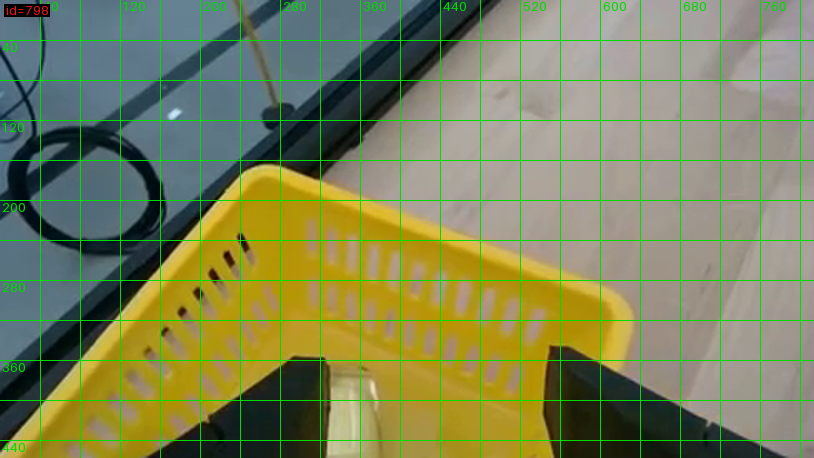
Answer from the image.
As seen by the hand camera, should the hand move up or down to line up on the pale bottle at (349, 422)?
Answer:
Down.
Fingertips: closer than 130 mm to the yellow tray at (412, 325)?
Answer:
yes
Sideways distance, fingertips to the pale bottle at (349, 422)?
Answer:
Estimate: 19 mm left.
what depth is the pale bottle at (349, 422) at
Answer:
I'd estimate 168 mm.
